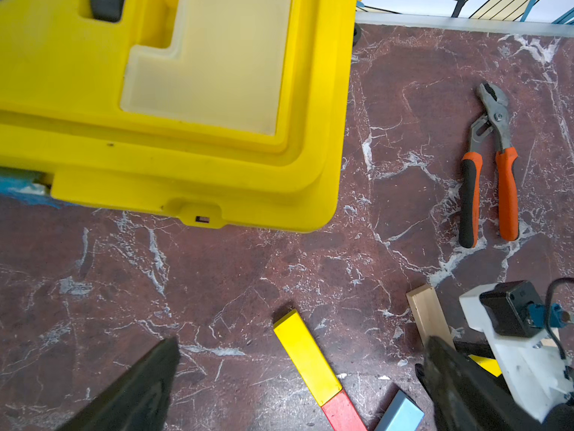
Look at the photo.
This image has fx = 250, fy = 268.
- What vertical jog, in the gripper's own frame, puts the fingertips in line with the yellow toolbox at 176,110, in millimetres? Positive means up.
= 73
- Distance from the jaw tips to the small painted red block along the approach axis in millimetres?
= 84
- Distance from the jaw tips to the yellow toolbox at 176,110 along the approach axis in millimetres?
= 56
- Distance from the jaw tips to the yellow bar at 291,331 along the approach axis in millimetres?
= 120
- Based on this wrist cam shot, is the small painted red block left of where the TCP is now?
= No.
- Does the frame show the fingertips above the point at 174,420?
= Yes.
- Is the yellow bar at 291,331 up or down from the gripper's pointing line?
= down
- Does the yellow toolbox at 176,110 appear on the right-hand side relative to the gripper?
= No.
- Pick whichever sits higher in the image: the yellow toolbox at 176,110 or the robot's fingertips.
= The yellow toolbox at 176,110.
